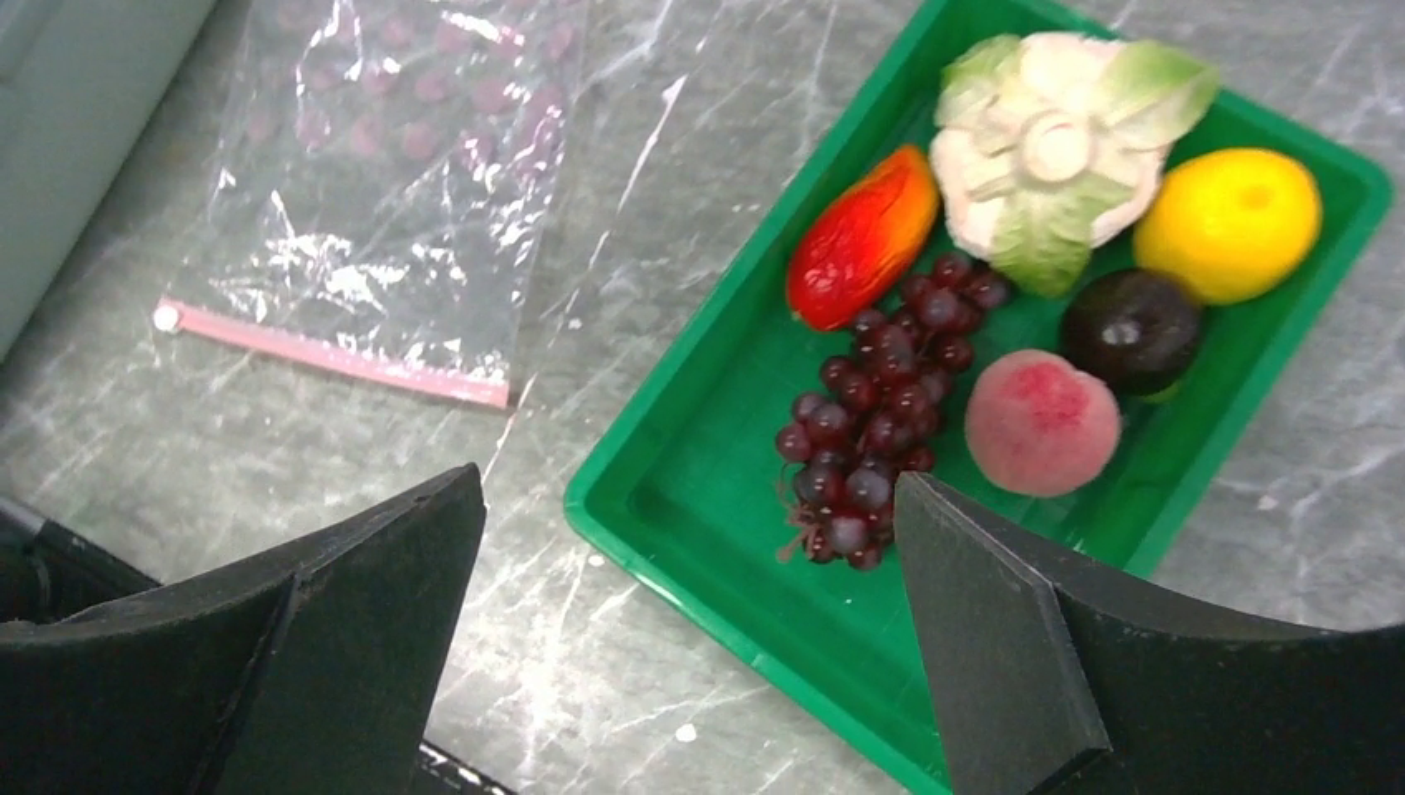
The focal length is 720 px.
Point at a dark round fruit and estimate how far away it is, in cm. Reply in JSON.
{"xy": [1129, 327], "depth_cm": 34.6}
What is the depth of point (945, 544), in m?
0.12
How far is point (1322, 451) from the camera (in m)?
0.38
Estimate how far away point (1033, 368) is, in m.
0.34
